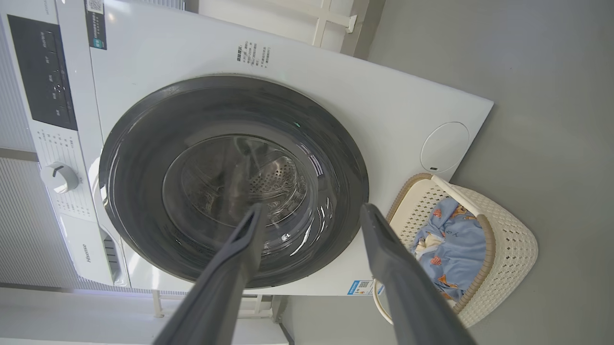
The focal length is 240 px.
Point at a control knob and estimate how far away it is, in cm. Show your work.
Pixel: (60, 177)
Edges: (52, 163), (67, 192)
Apparent span = sqrt((67 - 52)**2 + (192 - 163)**2) = 33 px
True span ~ 5.1 cm
Depth = focal length * true span / apparent span = 240 * 5.1 / 33 = 37.1 cm
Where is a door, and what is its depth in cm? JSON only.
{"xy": [139, 144], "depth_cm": 34.9}
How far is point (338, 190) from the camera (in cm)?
43.1
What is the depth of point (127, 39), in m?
0.310
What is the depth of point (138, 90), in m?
0.343
